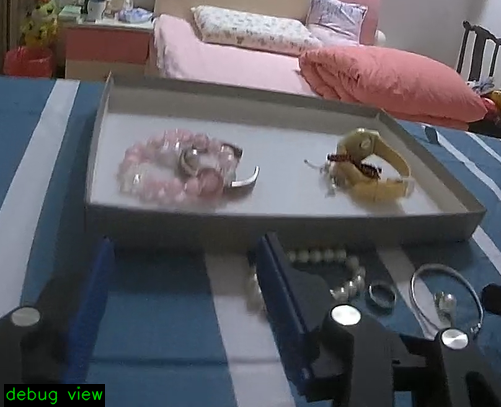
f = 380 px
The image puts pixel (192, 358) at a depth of 0.175 metres.
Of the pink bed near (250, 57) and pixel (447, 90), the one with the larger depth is the pink bed near (250, 57).
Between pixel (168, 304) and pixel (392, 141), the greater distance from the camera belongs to pixel (392, 141).
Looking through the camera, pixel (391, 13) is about 2.403 metres away.
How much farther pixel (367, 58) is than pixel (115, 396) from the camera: 1.167 metres.
